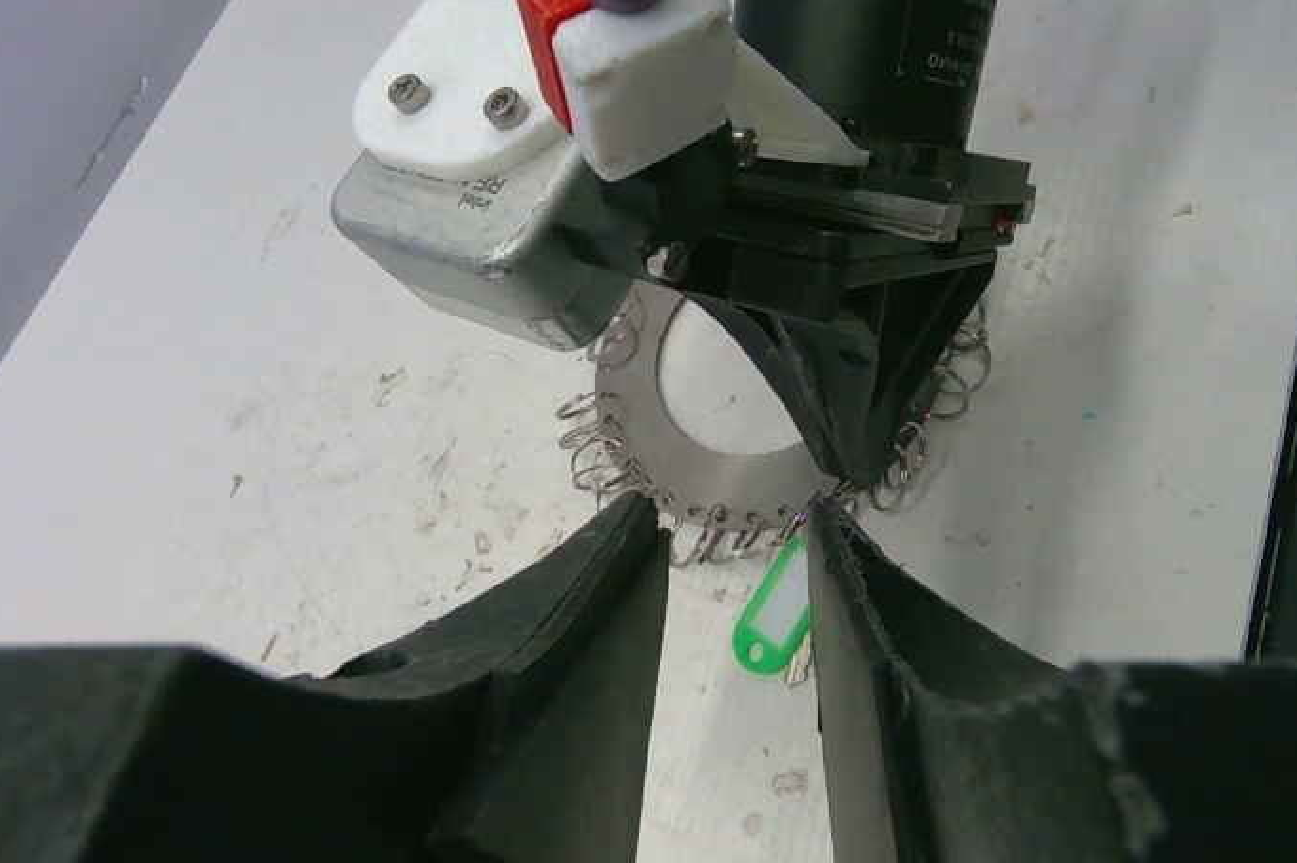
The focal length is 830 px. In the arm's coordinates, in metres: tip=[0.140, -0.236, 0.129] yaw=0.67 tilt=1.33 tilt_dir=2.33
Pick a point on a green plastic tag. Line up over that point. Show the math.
Green plastic tag: at (776, 620)
Where the gripper would land: (886, 627)
Gap right in the picture ≈ -0.035 m
Gap up in the picture ≈ 0.005 m
Picture right, in the arm's axes = (cos(yaw), sin(yaw)) = (cos(0.67), sin(0.67)) = (0.784, 0.621)
Picture up, in the arm's axes = (-sin(yaw), cos(yaw)) = (-0.621, 0.784)
Move = gap right × picture right + gap up × picture up = -0.035 × (0.784, 0.621) + 0.005 × (-0.621, 0.784) = (-0.031, -0.018) m
Goal = tip + move = (0.140, -0.236) + (-0.031, -0.018) = (0.109, -0.254) m
Length of the move = √((-0.031)² + (-0.018)²) = 0.036 m
Lined up to begin with (within 0.02 m)? 0.036 ≥ 0.02, so no
